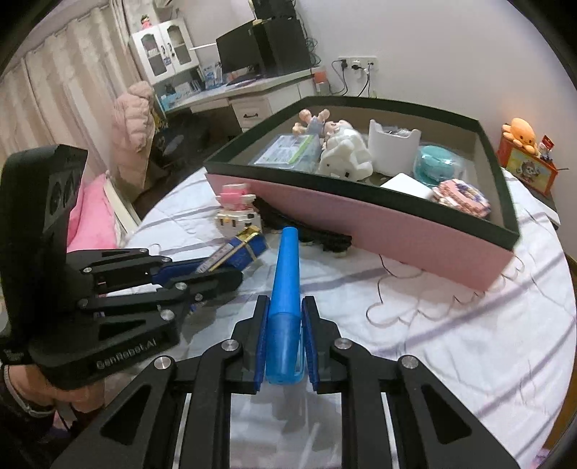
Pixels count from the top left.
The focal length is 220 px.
Query: distance camera the blue tube at 286,284
(Unit: m)
Result: I'd estimate 0.112 meters.
Query: What's the length of the vector from the spot at pixel 202,232 to the blue tube at 286,284 in m?
Result: Just about 0.147 meters.
Query: Could you estimate how far the spot at pixel 444,165 is from the camera in m?
Result: I'd estimate 0.166 meters.
Query: Is it the spot at pixel 212,410 or the spot at pixel 351,239 that's closer to the camera?
Result: The closer one is the spot at pixel 212,410.
Query: How far apart are the spot at pixel 351,239 and the spot at pixel 190,389 in real space, point to point in m?
Result: My estimate is 0.136 meters.
Query: How far does the camera sit from the spot at pixel 246,310 in m?
Result: About 0.156 meters from the camera.
